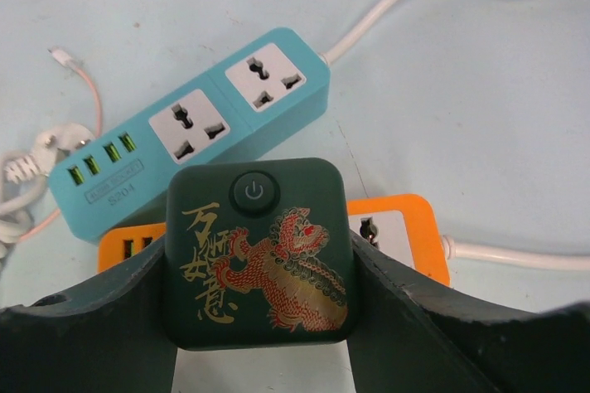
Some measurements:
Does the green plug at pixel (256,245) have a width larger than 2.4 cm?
yes

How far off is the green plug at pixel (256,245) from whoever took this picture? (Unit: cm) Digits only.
10.2

